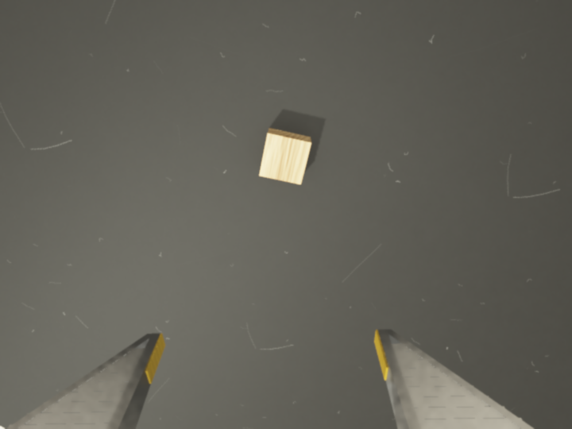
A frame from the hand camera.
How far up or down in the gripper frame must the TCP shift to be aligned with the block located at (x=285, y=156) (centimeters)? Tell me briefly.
Offset is 0.9 cm up.
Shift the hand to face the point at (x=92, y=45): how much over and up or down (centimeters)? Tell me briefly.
Needs 14.3 cm to the left and 8.9 cm up to point at the point at (x=92, y=45).
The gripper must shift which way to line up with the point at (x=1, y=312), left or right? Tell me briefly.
Should be left.
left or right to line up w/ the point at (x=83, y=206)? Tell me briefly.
It's left for the point at (x=83, y=206).
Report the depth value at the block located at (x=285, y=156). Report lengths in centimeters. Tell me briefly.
Roughly 28.9 cm from the viewpoint.
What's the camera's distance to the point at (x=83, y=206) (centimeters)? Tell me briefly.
The camera is 33.5 cm from the point at (x=83, y=206).
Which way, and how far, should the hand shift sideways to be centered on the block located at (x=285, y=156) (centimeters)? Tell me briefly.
Estimate: 0.6 cm to the right.
